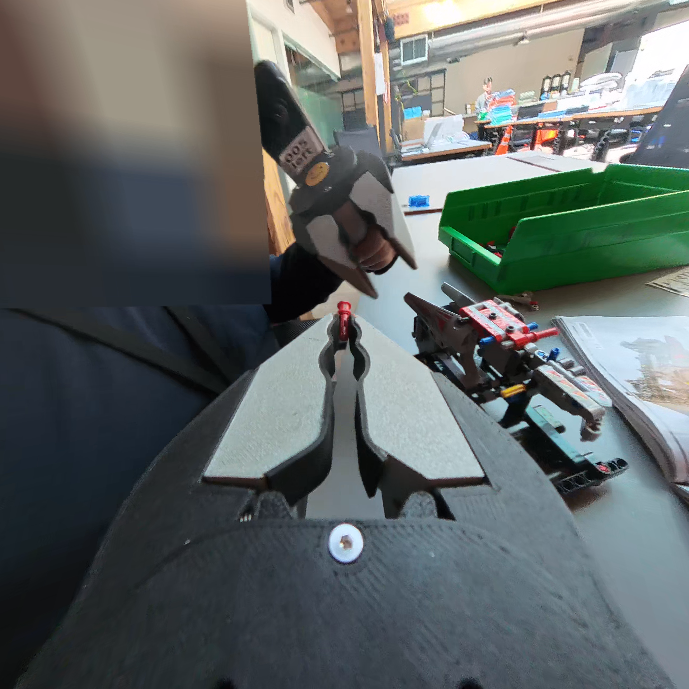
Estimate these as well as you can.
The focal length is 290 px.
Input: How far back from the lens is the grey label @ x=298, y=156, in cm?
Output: 26.1 cm
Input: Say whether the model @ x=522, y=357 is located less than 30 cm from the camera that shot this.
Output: yep
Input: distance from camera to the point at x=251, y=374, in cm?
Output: 9.4 cm
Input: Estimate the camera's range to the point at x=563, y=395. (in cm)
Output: 16.9 cm
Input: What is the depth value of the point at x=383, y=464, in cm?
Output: 6.8 cm
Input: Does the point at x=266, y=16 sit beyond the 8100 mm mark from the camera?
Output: nope
